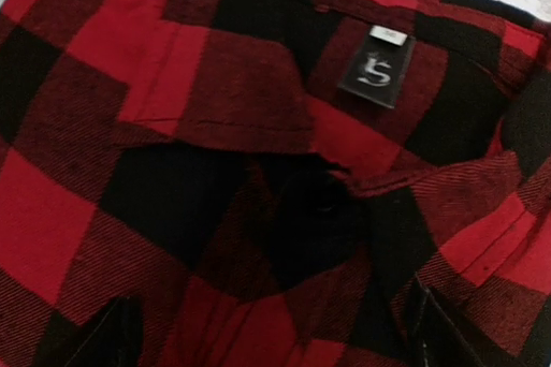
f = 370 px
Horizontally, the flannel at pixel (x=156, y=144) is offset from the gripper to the left.
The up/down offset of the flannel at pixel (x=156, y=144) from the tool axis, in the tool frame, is 3.9 centimetres up.
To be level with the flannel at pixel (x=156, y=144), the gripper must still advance 2.9 centimetres.
